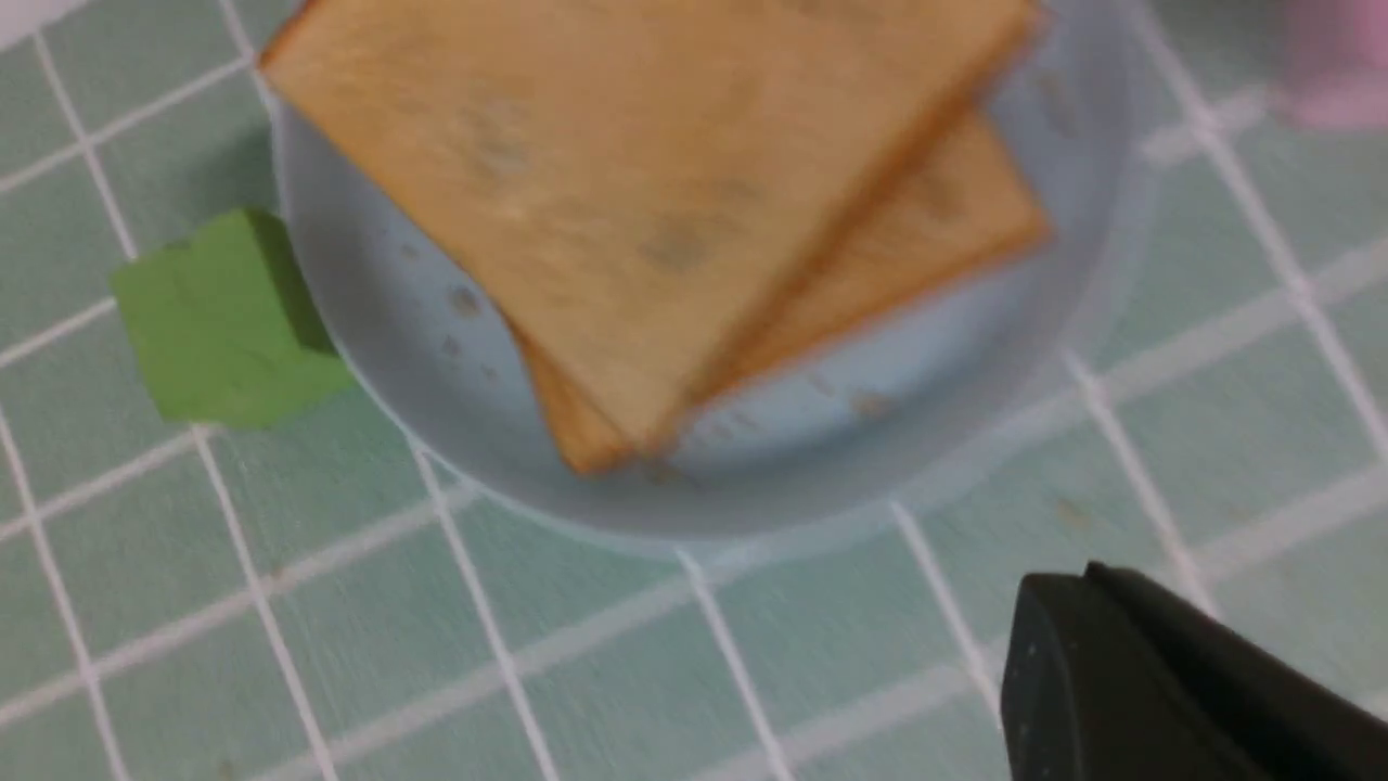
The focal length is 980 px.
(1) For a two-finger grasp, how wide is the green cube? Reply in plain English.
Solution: I'd say 4 centimeters.
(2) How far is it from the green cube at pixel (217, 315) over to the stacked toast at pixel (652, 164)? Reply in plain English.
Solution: I get 10 centimeters.
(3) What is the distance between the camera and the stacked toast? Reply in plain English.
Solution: Somewhere near 20 centimeters.
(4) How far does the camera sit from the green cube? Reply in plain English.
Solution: That's 21 centimeters.
